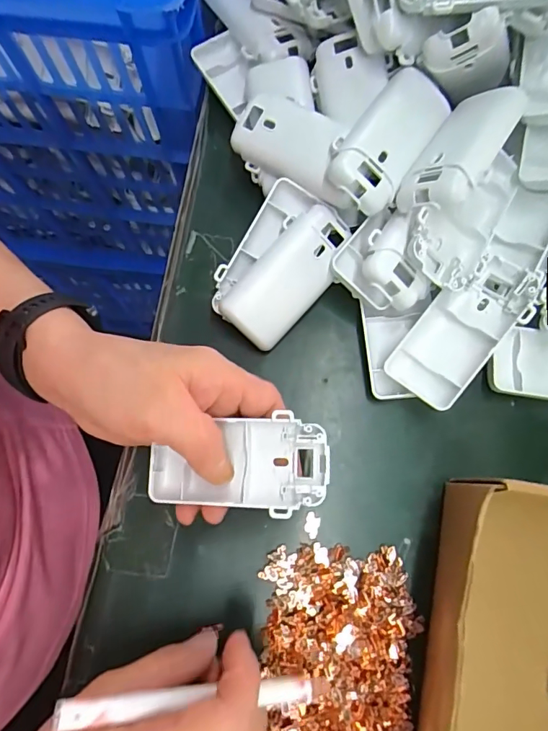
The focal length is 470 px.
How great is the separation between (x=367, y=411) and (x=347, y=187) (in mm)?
134

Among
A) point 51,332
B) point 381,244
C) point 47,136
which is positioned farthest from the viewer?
point 47,136

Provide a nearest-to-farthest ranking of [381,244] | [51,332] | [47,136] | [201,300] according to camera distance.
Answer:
[51,332]
[381,244]
[201,300]
[47,136]

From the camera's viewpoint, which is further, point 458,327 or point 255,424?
point 458,327

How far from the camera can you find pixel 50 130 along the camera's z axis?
1.411 feet

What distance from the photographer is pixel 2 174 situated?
0.516 m

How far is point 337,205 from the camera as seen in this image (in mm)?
288

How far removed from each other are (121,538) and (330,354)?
0.557 ft

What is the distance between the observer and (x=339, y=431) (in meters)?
0.290

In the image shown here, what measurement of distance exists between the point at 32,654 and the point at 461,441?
0.335 metres

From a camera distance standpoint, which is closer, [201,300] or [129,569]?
[129,569]

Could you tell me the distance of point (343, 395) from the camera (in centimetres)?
29.4

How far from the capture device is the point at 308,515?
27.6 cm

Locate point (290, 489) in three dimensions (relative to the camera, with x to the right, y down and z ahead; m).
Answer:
(0.008, 0.065, 0.242)

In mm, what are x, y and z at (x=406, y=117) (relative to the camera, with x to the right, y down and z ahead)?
(79, -148, 277)

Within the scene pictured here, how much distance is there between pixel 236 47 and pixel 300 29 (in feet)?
0.151

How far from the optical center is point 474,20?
249 millimetres

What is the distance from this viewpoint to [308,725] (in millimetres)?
248

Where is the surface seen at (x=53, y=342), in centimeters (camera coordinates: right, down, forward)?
(-11.2, -1.2, 23.7)

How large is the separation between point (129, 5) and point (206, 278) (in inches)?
6.49

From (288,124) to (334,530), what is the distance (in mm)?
251

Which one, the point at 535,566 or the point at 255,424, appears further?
the point at 535,566

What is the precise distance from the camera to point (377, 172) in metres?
0.266
